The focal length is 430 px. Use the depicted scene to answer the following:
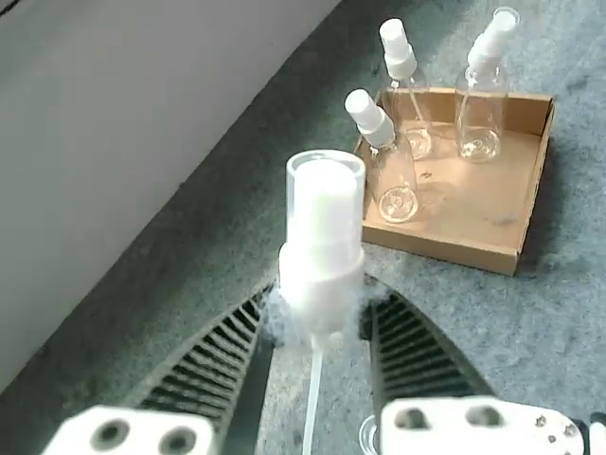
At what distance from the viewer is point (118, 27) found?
386mm

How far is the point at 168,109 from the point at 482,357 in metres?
0.39

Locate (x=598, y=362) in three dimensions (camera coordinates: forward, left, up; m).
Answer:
(0.313, -0.217, -0.099)

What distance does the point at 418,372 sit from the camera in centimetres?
9.1

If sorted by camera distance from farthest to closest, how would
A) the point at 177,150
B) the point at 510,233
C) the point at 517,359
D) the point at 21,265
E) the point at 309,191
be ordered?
1. the point at 177,150
2. the point at 21,265
3. the point at 510,233
4. the point at 517,359
5. the point at 309,191

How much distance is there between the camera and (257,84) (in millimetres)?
541

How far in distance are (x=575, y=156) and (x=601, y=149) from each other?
0.076ft

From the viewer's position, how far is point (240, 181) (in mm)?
492

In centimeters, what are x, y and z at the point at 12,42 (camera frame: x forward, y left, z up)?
(33.0, 22.6, 14.4)

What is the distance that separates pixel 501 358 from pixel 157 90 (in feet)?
1.33

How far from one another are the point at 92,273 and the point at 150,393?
1.469ft

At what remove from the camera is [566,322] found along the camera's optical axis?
0.33 m

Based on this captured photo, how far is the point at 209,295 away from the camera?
436 mm

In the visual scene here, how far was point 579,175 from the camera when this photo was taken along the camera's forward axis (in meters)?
0.38

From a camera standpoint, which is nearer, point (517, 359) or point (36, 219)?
point (517, 359)

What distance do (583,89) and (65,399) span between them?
23.50 inches

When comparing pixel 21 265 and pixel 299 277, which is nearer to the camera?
pixel 299 277

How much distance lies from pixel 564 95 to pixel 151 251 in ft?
1.51

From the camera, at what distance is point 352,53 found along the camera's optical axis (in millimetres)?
532

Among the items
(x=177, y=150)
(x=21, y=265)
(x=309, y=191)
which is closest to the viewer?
(x=309, y=191)

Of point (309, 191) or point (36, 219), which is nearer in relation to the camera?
point (309, 191)

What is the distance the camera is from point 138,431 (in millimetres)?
73

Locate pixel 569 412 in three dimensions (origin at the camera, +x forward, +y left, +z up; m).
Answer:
(0.304, -0.190, -0.132)
